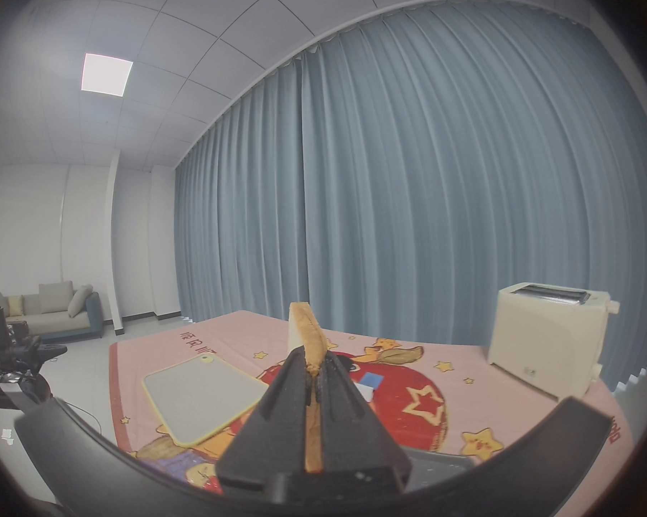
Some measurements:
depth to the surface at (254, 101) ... 1.494 meters
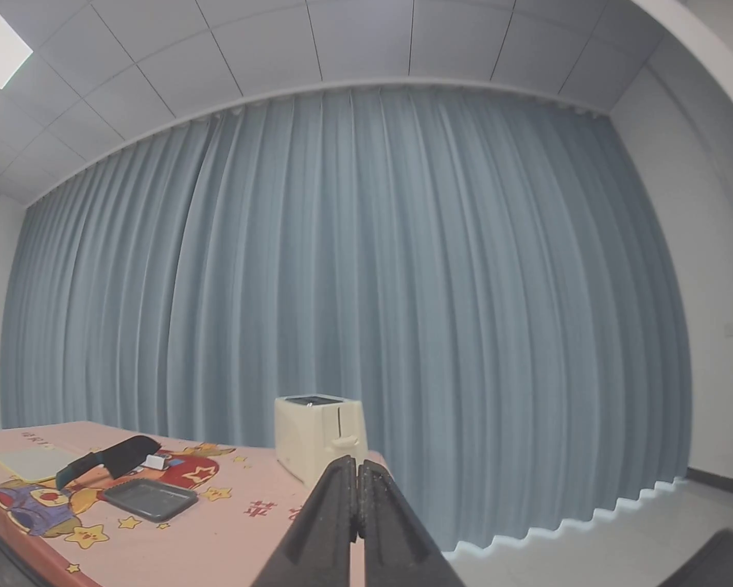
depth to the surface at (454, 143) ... 1.501 meters
